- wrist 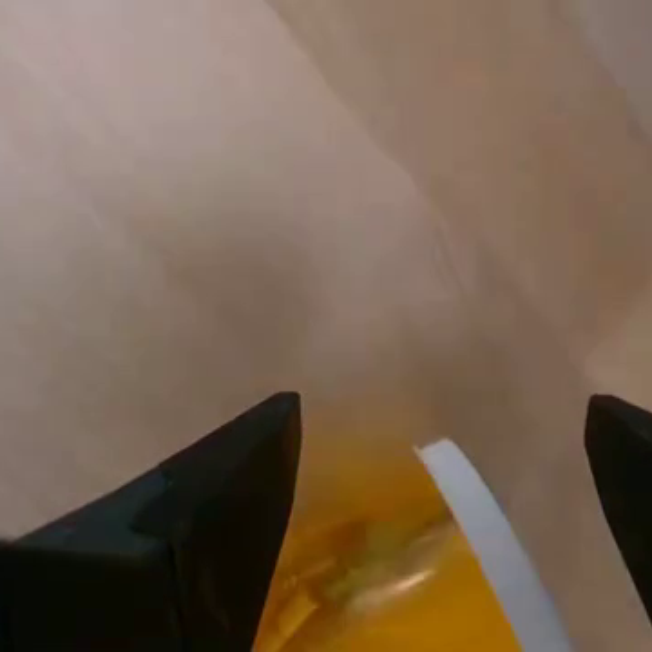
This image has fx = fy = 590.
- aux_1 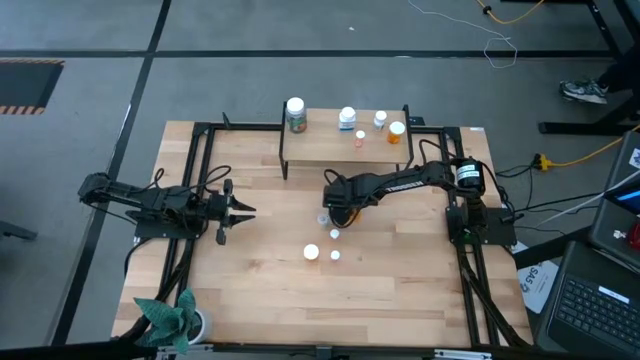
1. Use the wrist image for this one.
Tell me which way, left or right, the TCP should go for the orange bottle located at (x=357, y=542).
With respect to the fingers, the orange bottle located at (x=357, y=542) is located on the left.
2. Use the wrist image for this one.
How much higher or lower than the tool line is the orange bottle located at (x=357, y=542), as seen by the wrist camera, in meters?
According to the wrist camera, the orange bottle located at (x=357, y=542) sits relative to the claw's center line at 0.029 m down.
